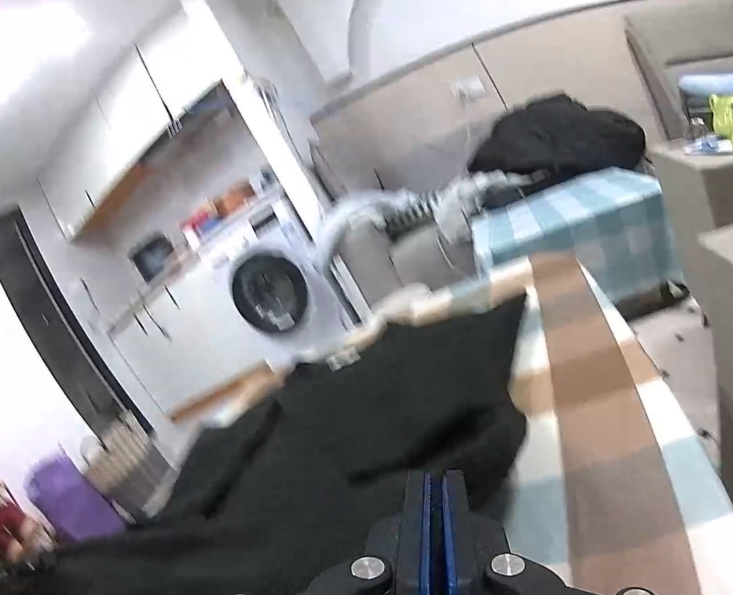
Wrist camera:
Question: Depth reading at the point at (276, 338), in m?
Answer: 2.51 meters

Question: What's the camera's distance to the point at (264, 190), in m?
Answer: 2.22 meters

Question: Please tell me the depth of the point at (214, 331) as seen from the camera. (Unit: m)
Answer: 2.63 meters

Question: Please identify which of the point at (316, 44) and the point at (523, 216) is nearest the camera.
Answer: the point at (523, 216)

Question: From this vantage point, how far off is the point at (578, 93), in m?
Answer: 2.15 meters

